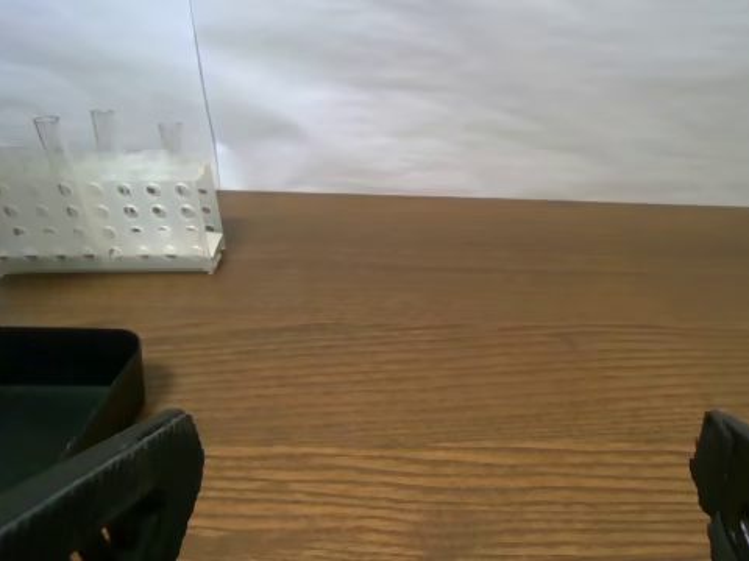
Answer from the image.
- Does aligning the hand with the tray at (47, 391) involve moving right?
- no
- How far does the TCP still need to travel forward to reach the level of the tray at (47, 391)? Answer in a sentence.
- To be level with the tray at (47, 391), the gripper must still advance 0.144 meters.
